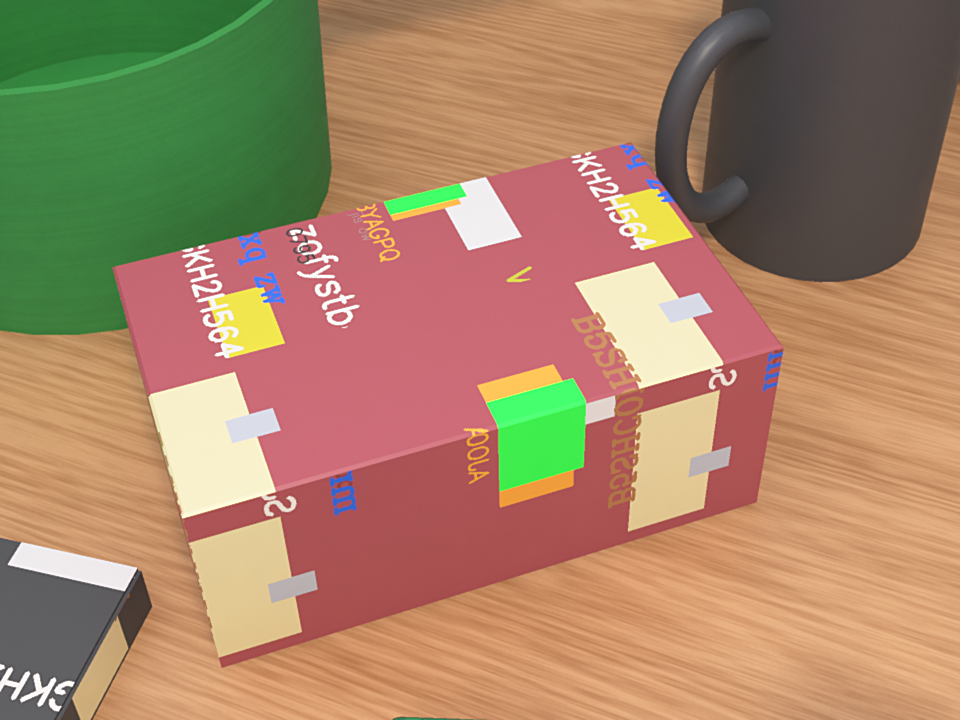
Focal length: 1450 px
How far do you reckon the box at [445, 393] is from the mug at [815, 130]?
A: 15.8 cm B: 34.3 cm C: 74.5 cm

A

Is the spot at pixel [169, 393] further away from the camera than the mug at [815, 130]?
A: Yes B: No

B

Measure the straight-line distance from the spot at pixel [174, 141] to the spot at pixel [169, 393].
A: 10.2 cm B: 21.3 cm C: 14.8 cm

A

